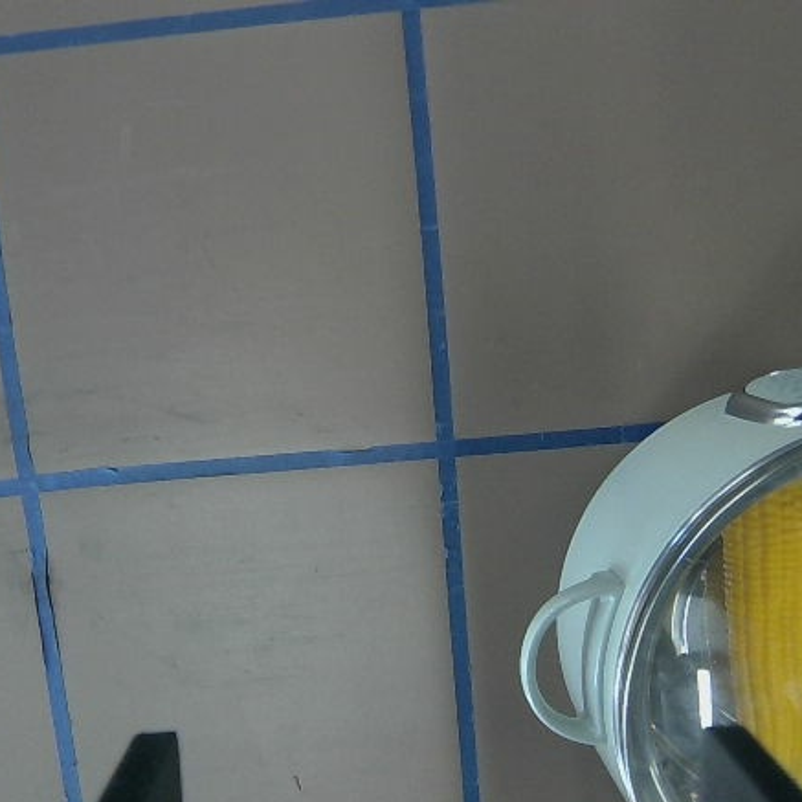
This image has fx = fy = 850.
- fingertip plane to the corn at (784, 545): 221 mm.
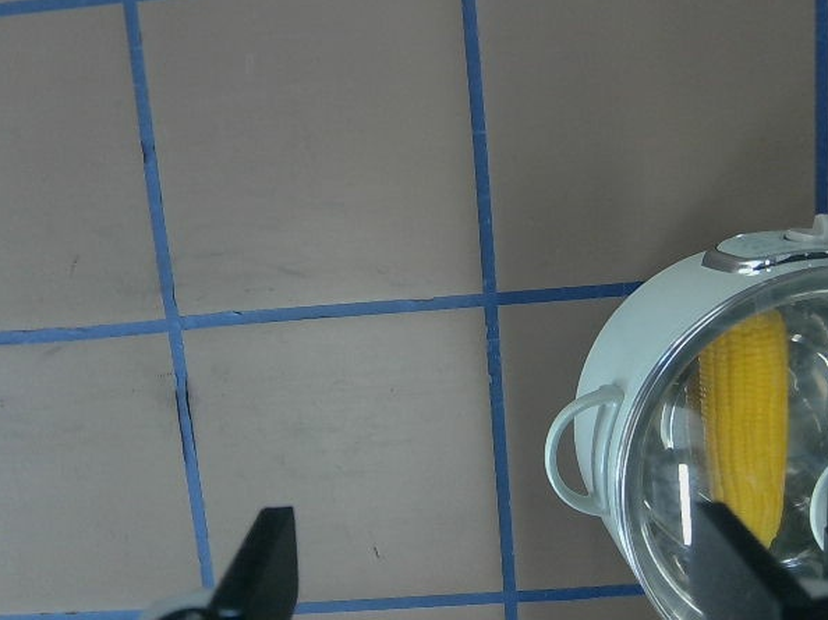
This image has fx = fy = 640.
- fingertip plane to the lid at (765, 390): 220 mm.
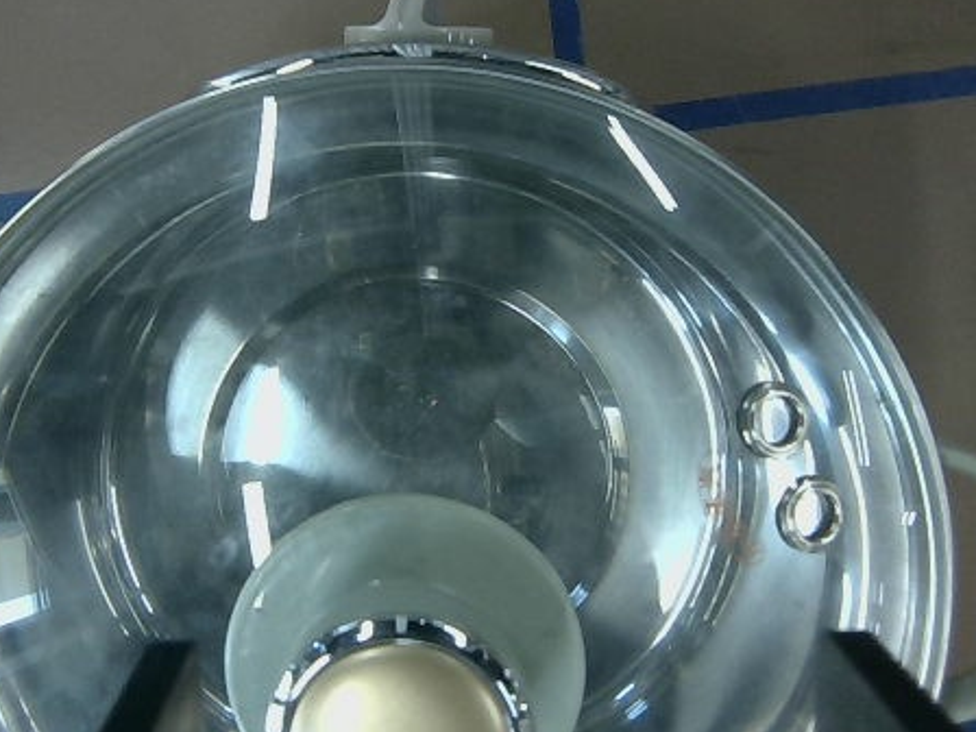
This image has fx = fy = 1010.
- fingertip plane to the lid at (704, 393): 90 mm.
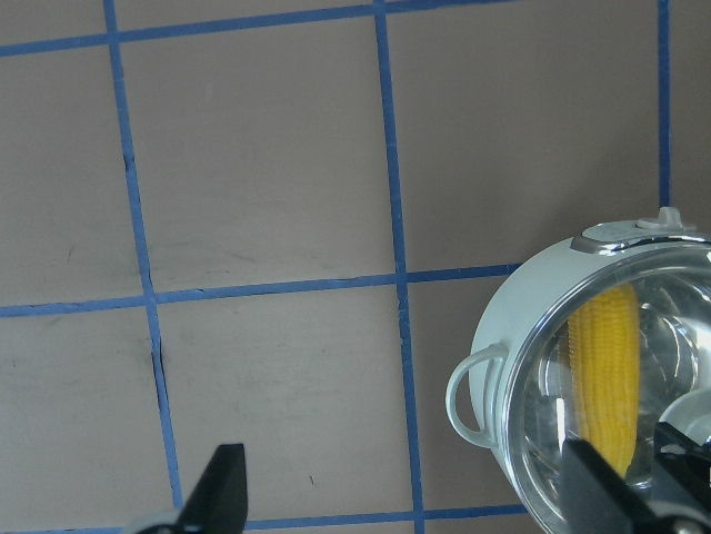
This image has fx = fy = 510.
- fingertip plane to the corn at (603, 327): 222 mm.
